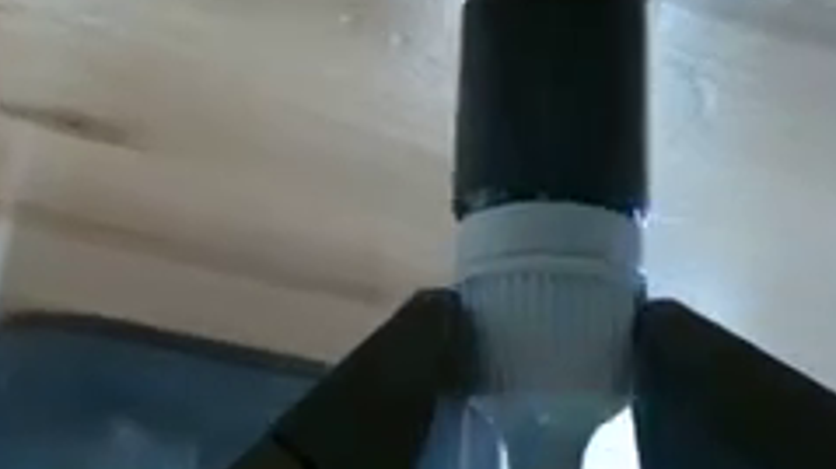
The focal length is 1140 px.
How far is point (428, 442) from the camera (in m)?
0.075
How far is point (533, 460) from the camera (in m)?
0.097
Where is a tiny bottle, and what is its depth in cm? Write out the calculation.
Pixel: (550, 110)
Opposite edges: (459, 222), (638, 222)
Apparent span = 638 − 459 = 179 px
Actual span ≈ 1.6 cm
Distance from the camera = focal length × actual span ÷ apparent span = 1140 × 1.6 ÷ 179 = 10.2 cm
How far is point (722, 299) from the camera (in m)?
0.176
